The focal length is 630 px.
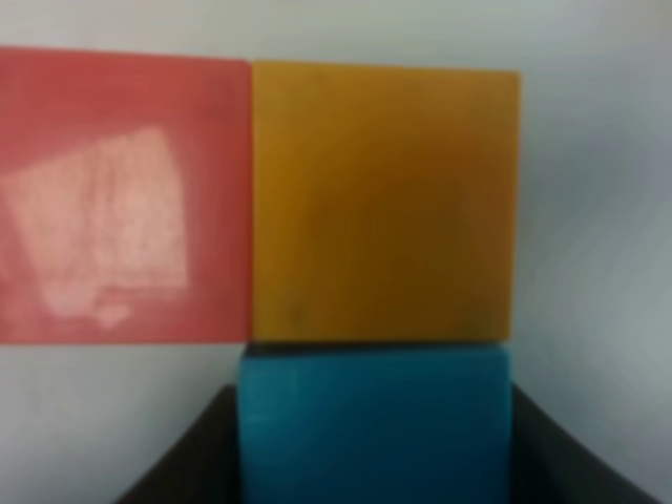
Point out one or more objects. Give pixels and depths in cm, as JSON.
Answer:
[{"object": "red block", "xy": [121, 193], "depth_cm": 9.6}, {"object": "orange block", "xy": [383, 201], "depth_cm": 9.7}, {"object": "cyan block", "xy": [373, 421], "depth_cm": 10.1}]

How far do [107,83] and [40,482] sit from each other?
0.185 feet

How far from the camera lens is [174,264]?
97 millimetres

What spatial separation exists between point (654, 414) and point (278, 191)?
0.219ft

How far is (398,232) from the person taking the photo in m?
0.098

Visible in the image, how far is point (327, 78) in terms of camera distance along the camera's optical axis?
9.5cm

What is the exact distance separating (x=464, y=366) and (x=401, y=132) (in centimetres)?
3.8

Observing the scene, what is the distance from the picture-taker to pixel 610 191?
5.56 inches

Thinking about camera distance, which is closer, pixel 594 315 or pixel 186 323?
pixel 186 323

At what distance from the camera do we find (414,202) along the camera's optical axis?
98mm

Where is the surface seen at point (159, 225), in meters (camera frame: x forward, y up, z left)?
(0.096, 0.005, 0.027)

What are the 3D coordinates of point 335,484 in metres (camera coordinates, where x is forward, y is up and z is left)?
(0.101, -0.036, 0.000)

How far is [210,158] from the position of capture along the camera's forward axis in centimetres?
9.6

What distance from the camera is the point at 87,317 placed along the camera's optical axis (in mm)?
97

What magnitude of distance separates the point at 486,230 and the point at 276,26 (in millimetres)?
63

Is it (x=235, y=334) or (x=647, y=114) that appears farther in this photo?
(x=647, y=114)

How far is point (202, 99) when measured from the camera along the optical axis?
0.095 m
